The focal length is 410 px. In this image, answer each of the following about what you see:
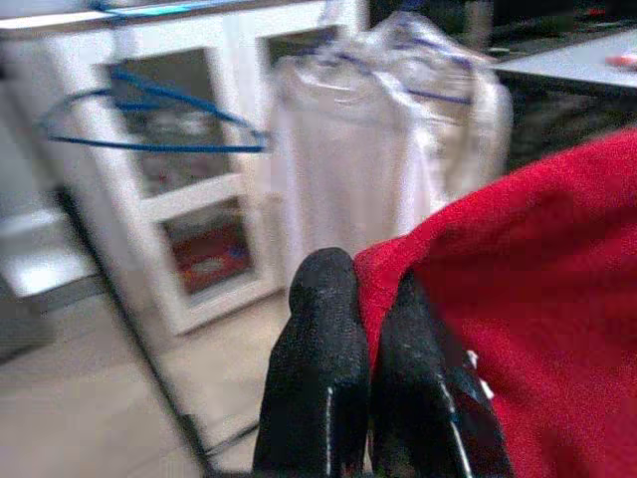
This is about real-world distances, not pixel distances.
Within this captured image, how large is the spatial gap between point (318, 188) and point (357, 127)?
0.500 ft

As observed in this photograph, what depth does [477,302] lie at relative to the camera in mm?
93

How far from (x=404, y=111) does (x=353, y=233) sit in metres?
0.240

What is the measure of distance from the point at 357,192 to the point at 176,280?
2.215 feet

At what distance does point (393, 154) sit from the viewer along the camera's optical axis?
0.545 metres

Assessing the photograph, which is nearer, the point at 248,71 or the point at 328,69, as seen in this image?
the point at 328,69

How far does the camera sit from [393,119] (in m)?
0.523

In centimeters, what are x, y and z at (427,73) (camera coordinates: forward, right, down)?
(63.6, 16.8, -27.1)

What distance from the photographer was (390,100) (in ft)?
1.684

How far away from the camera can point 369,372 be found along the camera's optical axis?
0.062 m

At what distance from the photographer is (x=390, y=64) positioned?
63.8 centimetres

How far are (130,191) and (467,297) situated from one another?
96.6 cm

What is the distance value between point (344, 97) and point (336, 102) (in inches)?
0.73

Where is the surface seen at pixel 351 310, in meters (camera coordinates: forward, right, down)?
(0.066, 0.005, 0.011)

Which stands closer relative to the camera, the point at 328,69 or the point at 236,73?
the point at 328,69

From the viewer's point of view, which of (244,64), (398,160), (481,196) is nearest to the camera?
(481,196)

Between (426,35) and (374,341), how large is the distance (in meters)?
0.645

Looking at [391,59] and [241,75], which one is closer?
[391,59]

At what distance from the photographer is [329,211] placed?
27.76 inches

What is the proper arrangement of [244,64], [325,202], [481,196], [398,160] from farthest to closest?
[244,64]
[325,202]
[398,160]
[481,196]

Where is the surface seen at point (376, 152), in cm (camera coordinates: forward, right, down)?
(56.8, 7.7, -12.7)

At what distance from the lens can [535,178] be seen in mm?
71

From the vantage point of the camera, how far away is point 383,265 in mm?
73
